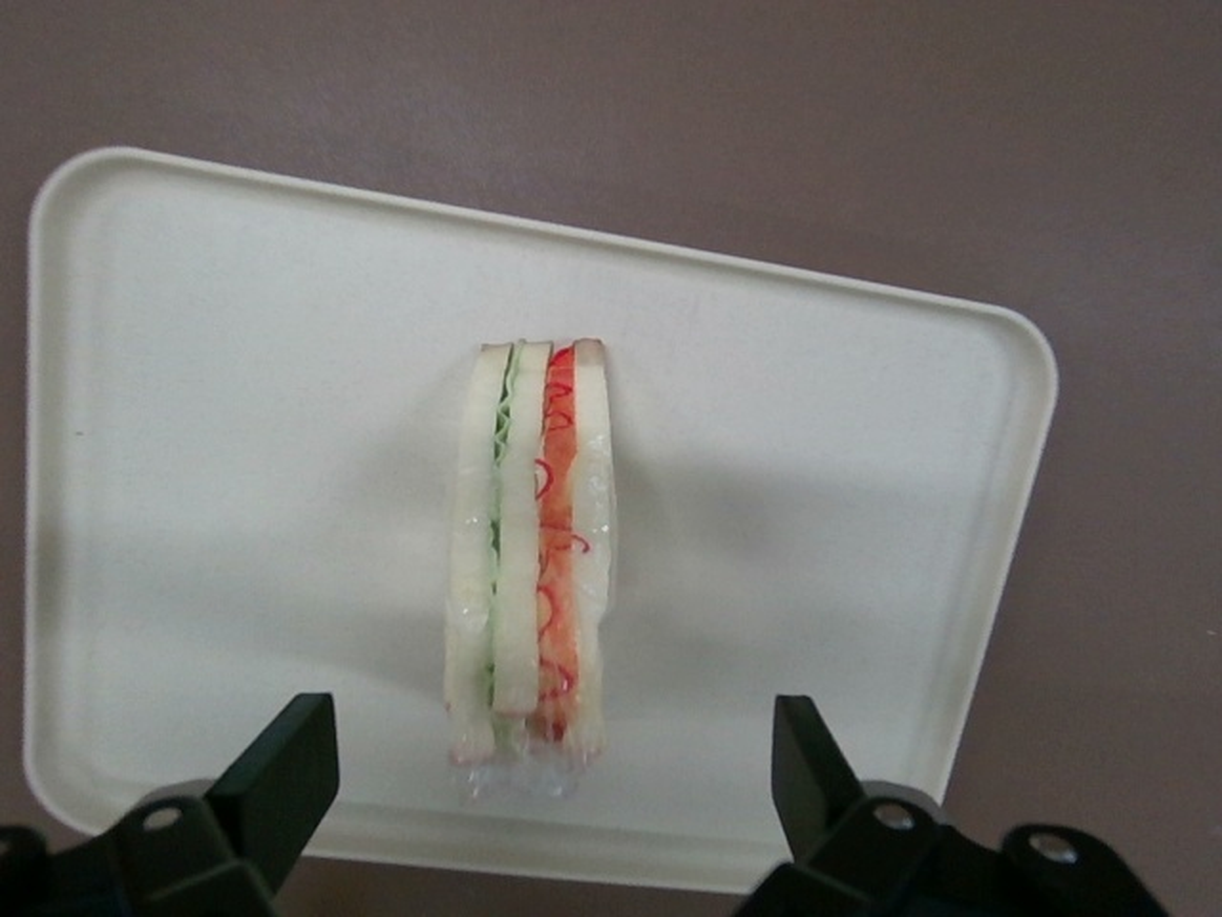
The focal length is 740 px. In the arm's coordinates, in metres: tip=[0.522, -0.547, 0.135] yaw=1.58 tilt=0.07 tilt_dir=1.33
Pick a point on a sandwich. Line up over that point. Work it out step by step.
Sandwich: pixel (527, 554)
Where the gripper would land: (560, 617)
Gap right in the picture ≈ -0.010 m
Gap up in the picture ≈ 0.016 m
Picture right, in the arm's axes = (cos(yaw), sin(yaw)) = (cos(1.58), sin(1.58)) = (-0.009, 1.000)
Picture up, in the arm's axes = (-sin(yaw), cos(yaw)) = (-1.000, -0.009)
Move = gap right · picture right + gap up · picture up = -0.010 · (-0.009, 1.000) + 0.016 · (-1.000, -0.009) = (-0.016, -0.010) m
Target = tip + move = (0.522, -0.547) + (-0.016, -0.010) = (0.506, -0.557) m
Distance to move = √((-0.016)² + (-0.010)²) = 0.019 m
Lined up already (within 0.02 m)? 0.019 < 0.02, so yes
